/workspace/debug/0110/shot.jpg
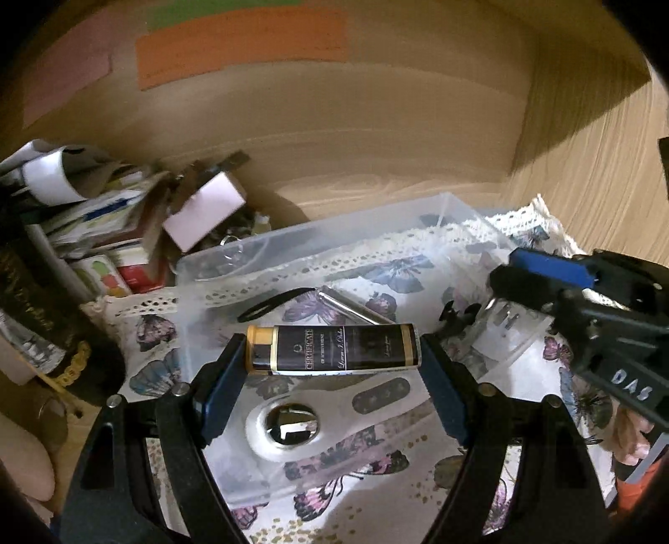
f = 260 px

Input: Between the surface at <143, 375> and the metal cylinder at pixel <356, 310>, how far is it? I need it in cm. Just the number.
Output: 19.0
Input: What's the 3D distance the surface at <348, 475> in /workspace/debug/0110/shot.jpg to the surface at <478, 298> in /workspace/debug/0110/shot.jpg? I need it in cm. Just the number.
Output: 19.9
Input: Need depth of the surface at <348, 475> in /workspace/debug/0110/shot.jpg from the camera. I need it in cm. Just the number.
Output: 12.5
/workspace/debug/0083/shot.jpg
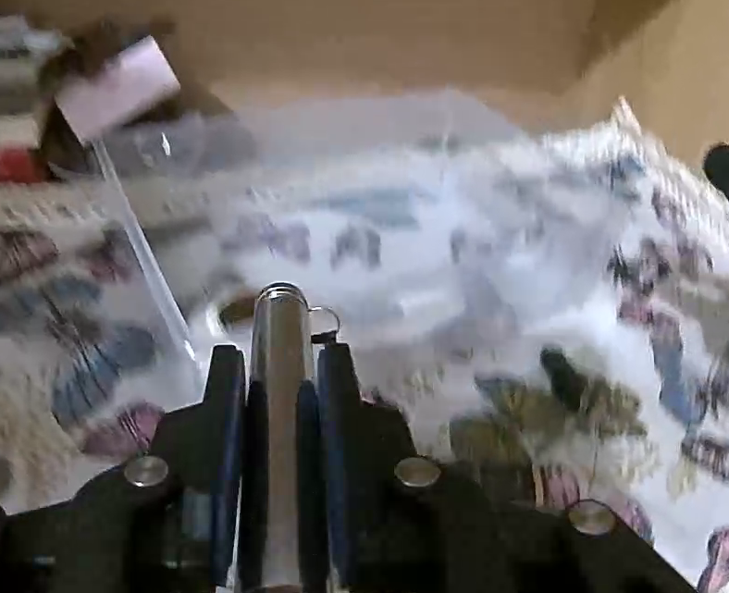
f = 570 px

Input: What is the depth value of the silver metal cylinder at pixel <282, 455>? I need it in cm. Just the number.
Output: 9.7
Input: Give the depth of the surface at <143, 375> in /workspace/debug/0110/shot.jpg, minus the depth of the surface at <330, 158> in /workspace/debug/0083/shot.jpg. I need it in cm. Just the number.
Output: -22.6
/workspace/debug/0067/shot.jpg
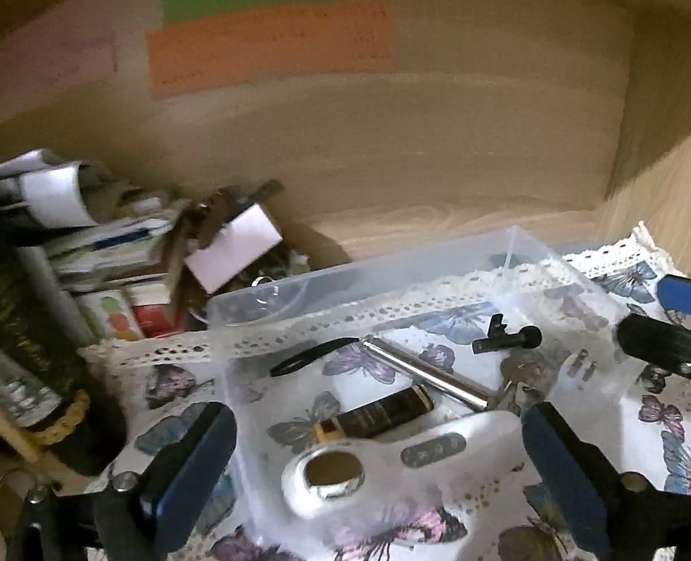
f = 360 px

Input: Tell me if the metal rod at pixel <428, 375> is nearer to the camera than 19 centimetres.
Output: No.
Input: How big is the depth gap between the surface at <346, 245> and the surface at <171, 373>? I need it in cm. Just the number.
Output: 12.2
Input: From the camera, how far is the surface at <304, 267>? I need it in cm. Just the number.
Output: 29.5
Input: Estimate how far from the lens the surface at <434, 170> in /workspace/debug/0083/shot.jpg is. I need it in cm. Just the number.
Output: 42.6
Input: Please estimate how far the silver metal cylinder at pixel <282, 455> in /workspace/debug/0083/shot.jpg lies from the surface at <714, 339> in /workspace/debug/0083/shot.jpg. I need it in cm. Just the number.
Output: 35.0
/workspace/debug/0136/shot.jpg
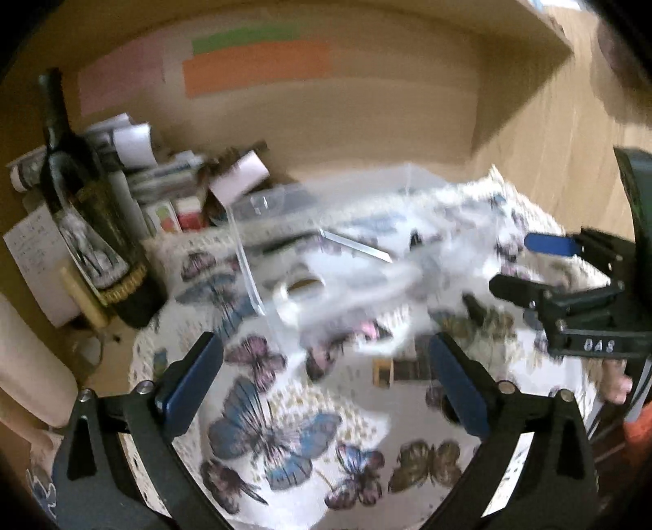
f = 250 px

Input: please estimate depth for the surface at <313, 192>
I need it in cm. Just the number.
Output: 28.9
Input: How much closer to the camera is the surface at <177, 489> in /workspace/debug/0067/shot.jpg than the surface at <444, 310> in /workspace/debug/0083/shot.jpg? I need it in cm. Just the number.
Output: 21.9
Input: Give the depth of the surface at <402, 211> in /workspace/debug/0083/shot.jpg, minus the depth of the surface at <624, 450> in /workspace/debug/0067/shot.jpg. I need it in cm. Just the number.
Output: 21.7
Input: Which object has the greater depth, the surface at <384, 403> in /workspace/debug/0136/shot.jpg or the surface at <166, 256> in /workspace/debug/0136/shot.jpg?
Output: surface at <166, 256> in /workspace/debug/0136/shot.jpg
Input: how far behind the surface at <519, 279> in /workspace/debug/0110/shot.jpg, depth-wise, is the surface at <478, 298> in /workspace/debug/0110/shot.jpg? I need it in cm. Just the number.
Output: 12.2
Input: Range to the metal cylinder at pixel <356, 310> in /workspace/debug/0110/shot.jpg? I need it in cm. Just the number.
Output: 21.1
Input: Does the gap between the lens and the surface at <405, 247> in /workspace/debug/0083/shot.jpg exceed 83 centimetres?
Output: No.
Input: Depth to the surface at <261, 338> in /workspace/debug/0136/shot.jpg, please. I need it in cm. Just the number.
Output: 20.4
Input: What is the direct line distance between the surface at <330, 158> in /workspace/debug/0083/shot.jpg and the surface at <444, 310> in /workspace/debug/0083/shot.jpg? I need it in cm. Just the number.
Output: 15.0
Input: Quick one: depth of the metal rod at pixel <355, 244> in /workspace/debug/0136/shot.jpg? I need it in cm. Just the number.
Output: 30.3
